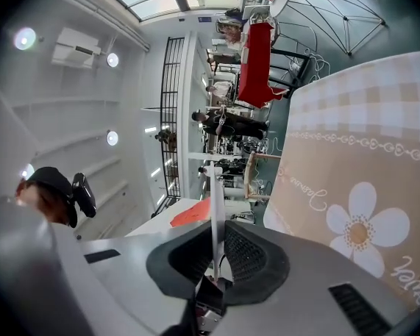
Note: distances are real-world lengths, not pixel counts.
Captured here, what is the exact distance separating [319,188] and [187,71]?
5.136m

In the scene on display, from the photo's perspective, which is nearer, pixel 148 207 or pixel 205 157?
pixel 205 157

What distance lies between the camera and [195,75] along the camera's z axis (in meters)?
3.892

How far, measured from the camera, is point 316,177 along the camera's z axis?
0.219 metres

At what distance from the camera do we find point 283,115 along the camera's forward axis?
56.64 inches

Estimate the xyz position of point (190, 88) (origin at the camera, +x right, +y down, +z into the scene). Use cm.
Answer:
(-79.8, -308.0, 382.9)

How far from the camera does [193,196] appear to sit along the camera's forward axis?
6282mm

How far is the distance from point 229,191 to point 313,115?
3294 mm

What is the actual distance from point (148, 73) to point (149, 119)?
222.9 cm

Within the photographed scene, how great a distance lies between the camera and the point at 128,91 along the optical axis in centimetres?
405.5

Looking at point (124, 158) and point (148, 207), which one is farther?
point (148, 207)

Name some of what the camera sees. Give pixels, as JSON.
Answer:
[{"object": "printed daisy", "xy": [360, 228]}]

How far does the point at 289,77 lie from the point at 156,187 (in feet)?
23.748

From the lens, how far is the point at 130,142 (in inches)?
197.99

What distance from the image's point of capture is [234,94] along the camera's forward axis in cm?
227.4

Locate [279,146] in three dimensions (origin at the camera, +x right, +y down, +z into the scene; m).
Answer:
(1.090, -0.338, 1.542)

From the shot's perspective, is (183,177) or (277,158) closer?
(277,158)

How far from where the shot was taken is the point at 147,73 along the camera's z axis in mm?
3810
